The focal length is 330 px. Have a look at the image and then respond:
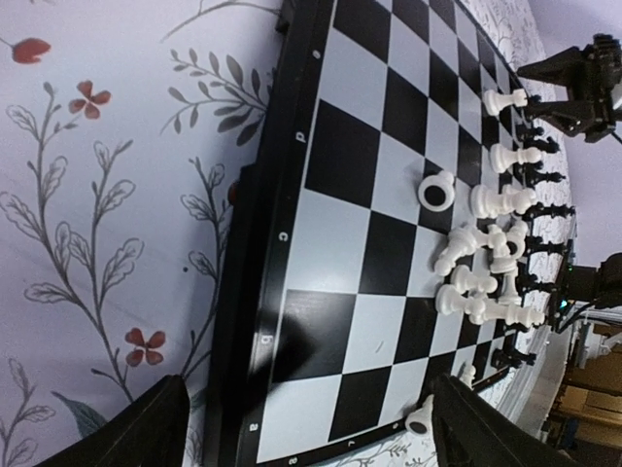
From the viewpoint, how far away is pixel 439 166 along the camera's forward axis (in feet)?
0.522

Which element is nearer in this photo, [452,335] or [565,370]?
[452,335]

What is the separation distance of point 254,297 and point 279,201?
0.100ft

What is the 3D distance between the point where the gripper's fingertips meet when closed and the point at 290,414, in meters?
0.022

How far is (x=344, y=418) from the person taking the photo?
0.125m

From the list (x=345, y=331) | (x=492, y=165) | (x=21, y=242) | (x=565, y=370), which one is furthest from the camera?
(x=565, y=370)

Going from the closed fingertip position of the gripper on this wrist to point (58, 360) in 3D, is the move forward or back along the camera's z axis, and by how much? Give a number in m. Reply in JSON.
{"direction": "back", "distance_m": 0.021}

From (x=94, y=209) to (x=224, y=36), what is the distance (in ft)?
0.236

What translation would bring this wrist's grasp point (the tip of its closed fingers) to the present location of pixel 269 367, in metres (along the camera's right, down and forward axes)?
(-0.013, -0.006, 0.009)

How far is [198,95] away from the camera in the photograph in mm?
97

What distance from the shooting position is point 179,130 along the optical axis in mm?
94

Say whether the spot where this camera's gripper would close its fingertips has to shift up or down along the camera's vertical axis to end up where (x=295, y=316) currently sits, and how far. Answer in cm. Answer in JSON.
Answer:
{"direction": "up", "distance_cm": 2.2}

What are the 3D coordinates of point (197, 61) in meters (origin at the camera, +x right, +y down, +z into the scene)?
(-0.036, -0.055, 0.096)

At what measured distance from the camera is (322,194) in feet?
0.373

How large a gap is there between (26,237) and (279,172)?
0.079 m

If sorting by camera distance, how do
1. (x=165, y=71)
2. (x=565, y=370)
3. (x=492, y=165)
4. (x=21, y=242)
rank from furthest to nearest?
(x=565, y=370)
(x=492, y=165)
(x=165, y=71)
(x=21, y=242)

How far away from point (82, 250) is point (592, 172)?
0.785 metres

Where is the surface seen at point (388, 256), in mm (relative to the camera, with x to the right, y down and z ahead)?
(34, 11, 136)

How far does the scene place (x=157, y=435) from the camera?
0.237ft

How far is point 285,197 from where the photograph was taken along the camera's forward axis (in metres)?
0.104

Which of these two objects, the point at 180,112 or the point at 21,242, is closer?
the point at 21,242

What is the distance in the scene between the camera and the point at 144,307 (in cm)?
9.0

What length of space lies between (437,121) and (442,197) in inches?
1.69

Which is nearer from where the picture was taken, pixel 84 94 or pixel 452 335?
pixel 84 94

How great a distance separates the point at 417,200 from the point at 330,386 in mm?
90

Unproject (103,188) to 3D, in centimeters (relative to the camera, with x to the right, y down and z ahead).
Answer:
(-5.8, -1.1, 8.1)

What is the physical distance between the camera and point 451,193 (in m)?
0.146
